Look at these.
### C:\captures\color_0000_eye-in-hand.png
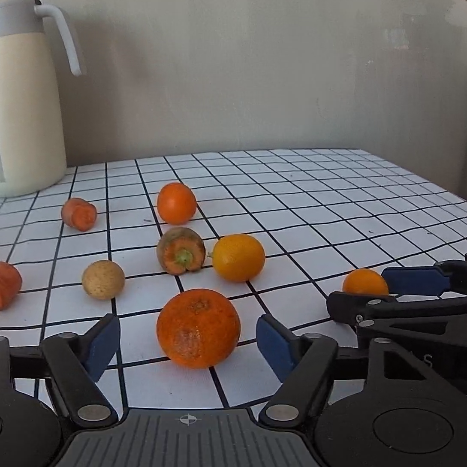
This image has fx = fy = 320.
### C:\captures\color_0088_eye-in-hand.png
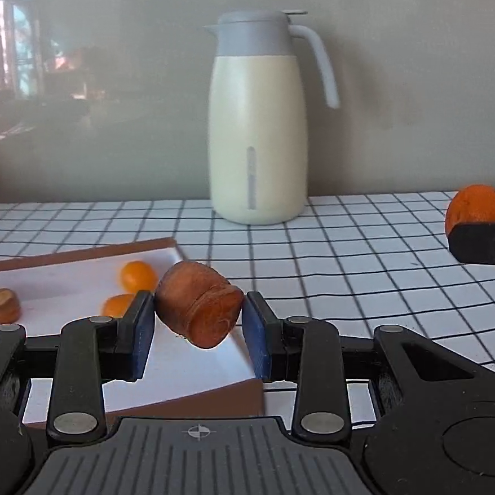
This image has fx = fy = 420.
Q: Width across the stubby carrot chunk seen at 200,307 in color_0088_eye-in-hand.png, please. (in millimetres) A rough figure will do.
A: The stubby carrot chunk seen at 200,307 in color_0088_eye-in-hand.png has a width of 32 mm.
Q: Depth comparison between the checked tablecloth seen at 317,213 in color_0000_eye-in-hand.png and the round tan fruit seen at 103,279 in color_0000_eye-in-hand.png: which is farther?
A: Of the two, the checked tablecloth seen at 317,213 in color_0000_eye-in-hand.png and the round tan fruit seen at 103,279 in color_0000_eye-in-hand.png, the farther is the checked tablecloth.
